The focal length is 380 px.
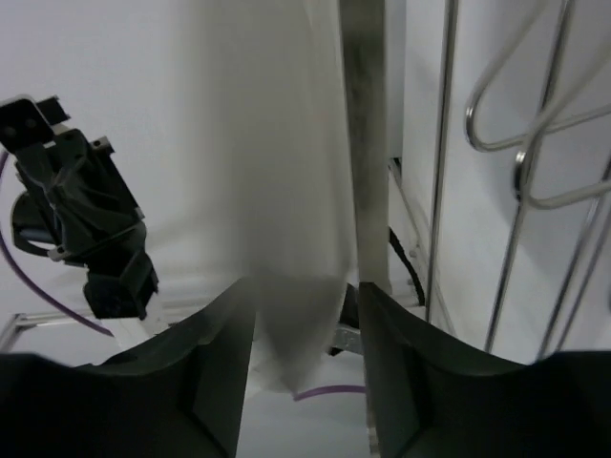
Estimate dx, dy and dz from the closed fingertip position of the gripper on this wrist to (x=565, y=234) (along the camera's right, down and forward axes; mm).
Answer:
(135, -21, 45)

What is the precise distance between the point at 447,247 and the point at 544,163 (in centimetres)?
21.6

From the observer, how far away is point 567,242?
0.194 metres

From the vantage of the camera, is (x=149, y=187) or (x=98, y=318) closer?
(x=98, y=318)

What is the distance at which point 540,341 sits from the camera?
23.2cm

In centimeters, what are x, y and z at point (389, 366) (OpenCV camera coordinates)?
(1.9, 3.3, 9.2)

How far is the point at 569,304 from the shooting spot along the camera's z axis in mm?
198

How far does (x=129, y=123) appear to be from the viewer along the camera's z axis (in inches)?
23.91

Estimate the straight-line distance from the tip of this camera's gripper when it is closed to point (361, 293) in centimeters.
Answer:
2.2

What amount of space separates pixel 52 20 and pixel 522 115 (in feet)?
2.136

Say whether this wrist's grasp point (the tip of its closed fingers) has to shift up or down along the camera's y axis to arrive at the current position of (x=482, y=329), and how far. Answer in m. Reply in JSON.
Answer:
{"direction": "down", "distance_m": 0.064}

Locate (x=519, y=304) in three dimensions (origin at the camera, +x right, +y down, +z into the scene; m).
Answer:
(0.142, 0.049, 0.255)

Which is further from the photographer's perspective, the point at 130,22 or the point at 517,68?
the point at 130,22

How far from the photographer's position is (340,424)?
69.7 cm

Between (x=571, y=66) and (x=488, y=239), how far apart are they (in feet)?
0.491

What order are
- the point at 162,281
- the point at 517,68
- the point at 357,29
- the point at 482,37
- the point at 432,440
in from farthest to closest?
the point at 162,281 → the point at 482,37 → the point at 517,68 → the point at 357,29 → the point at 432,440

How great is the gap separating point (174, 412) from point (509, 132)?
0.253 meters

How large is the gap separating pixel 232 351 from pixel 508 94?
23.2 cm

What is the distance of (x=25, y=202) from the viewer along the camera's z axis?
1.216 ft

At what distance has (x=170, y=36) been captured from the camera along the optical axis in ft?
1.841

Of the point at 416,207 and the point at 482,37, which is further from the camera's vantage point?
the point at 416,207

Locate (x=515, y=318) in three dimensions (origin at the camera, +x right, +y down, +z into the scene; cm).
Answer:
(14.4, 6.0, 26.4)

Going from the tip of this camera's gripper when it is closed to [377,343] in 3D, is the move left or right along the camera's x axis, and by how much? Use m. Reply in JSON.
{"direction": "right", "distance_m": 0.022}

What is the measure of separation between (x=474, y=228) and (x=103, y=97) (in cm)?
58.7

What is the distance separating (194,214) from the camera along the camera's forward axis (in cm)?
67.5

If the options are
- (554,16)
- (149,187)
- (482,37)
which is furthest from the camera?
(149,187)

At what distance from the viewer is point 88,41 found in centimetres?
55.8
